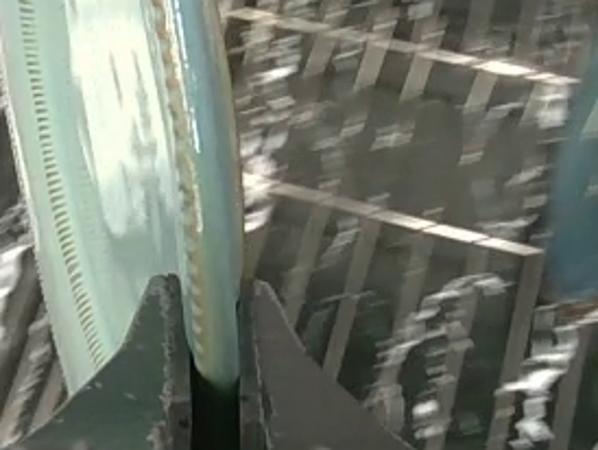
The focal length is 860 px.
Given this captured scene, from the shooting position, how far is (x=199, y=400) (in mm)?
101

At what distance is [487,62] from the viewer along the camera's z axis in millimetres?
543

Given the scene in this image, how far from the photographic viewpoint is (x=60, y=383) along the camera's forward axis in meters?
0.491

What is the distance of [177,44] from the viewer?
9.8 centimetres

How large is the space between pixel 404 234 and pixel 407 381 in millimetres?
85

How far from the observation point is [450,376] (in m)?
0.484

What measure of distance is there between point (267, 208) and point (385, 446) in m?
0.440

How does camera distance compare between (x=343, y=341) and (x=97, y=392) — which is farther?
(x=343, y=341)

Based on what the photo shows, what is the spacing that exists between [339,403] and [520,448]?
0.406m

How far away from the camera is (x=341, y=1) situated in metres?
0.562

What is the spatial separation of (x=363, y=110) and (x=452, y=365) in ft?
0.539

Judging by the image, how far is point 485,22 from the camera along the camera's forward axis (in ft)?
1.810

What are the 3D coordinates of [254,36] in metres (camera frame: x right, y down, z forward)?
(-0.030, -0.124, 0.558)

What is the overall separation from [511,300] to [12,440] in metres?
0.296

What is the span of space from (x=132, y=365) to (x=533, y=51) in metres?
0.487

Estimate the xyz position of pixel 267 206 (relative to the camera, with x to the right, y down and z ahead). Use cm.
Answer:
(-2.0, -1.2, 51.9)

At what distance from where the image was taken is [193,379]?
10.9cm

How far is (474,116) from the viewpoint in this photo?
0.532 meters

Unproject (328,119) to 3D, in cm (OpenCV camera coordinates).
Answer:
(1.8, -6.6, 53.6)
